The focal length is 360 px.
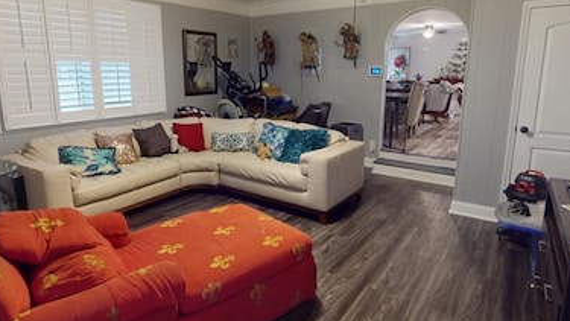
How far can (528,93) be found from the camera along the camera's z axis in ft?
10.6

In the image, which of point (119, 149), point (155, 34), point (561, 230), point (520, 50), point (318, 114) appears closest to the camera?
point (561, 230)

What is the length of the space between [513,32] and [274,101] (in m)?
3.39

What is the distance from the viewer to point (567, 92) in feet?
10.1

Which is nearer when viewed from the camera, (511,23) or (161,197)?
(511,23)

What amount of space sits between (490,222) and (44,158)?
4.29 meters

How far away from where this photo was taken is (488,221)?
3.60m

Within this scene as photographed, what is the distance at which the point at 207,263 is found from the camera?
6.32 feet

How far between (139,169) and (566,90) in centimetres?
396

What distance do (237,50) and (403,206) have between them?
3.66 m

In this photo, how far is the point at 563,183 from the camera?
2.30m

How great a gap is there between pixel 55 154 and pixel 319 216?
8.64ft

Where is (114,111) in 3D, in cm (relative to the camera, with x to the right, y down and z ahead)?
(-207, -60, 430)

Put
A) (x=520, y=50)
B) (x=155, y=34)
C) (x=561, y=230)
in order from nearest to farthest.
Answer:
(x=561, y=230)
(x=520, y=50)
(x=155, y=34)

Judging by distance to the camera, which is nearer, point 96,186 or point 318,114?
point 96,186

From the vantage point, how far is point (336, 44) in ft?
17.7

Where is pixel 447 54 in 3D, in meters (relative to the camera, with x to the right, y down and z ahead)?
(4.82, -3.21, 10.72)

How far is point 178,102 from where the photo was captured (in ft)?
16.7

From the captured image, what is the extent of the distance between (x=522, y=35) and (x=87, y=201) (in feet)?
13.4

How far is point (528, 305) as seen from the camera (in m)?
2.33

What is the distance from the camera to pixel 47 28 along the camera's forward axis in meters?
3.52

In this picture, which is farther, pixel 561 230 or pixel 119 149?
pixel 119 149

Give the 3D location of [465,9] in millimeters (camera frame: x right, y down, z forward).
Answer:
(2237, -1885, 4435)
